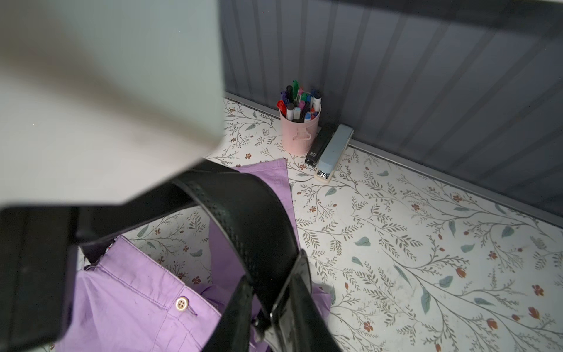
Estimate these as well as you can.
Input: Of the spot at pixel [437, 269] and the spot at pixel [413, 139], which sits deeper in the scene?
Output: spot at pixel [413, 139]
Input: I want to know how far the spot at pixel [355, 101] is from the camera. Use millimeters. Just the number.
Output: 461
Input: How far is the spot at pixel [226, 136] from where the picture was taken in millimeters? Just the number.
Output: 566
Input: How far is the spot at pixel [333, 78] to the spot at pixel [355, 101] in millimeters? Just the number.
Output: 73
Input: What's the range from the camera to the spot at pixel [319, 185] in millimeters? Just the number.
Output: 473
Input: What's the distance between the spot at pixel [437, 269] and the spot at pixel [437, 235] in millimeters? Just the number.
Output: 64
